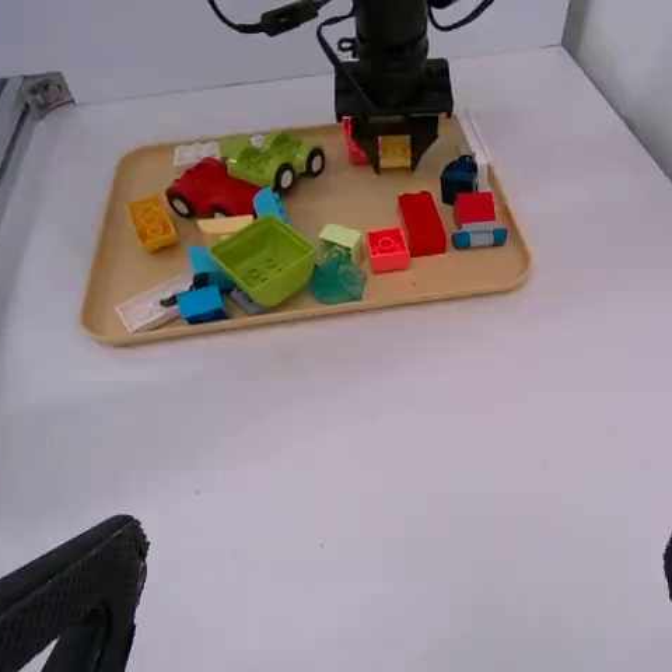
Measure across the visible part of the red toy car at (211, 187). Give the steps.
True span ≈ 8.0 cm
Endpoints: (167, 189), (253, 186)
Span in the image = √((253 − 167)² + (189 − 186)²) = 86 px
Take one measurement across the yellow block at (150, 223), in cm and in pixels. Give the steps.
True span ≈ 3.3 cm
Endpoints: (134, 229), (168, 217)
Span in the image = √((168 − 134)² + (229 − 217)²) = 36 px
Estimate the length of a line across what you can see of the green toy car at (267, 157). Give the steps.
True span ≈ 9.7 cm
Endpoints: (224, 141), (317, 176)
Span in the image = √((317 − 224)² + (176 − 141)²) = 99 px
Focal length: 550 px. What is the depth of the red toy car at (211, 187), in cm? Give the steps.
Depth = focal length × true span / span in the image = 550 × 8.0 / 86 = 51.2 cm
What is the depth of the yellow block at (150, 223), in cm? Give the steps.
Depth = focal length × true span / span in the image = 550 × 3.3 / 36 = 50.4 cm
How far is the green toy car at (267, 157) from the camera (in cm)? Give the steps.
Depth = focal length × true span / span in the image = 550 × 9.7 / 99 = 53.9 cm
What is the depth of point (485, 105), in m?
0.65
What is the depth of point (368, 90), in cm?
45.9
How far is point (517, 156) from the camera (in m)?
0.59
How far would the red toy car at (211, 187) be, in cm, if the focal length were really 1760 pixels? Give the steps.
Depth = focal length × true span / span in the image = 1760 × 8.0 / 86 = 163.7 cm
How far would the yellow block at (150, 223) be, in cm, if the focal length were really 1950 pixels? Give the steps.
Depth = focal length × true span / span in the image = 1950 × 3.3 / 36 = 178.8 cm
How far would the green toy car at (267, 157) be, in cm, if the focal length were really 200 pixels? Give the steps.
Depth = focal length × true span / span in the image = 200 × 9.7 / 99 = 19.6 cm
